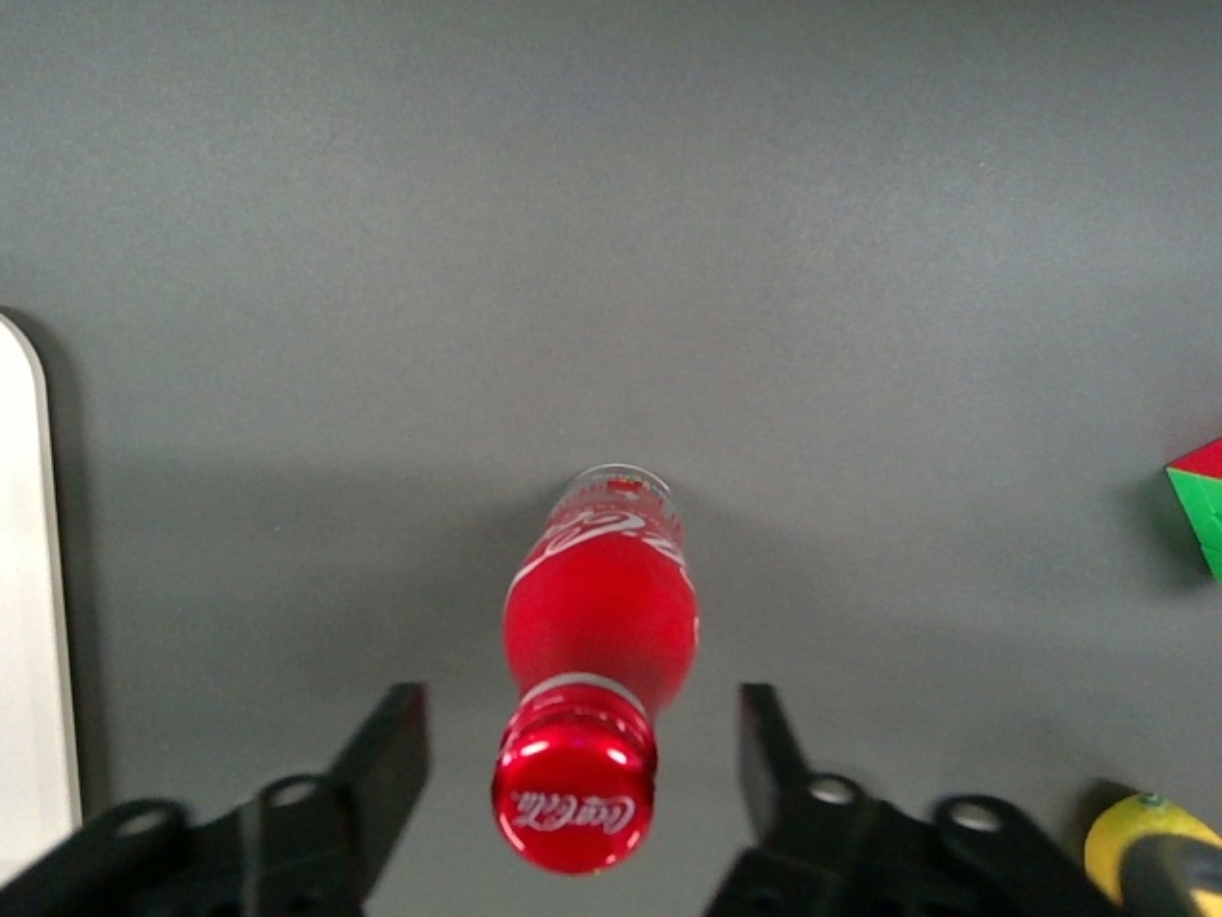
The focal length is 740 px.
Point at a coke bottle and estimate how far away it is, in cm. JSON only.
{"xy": [600, 606], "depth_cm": 16.8}
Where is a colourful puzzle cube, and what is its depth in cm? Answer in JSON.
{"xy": [1194, 476], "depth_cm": 28.6}
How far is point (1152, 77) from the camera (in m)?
0.275
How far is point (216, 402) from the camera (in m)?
0.294
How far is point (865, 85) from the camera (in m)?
0.275
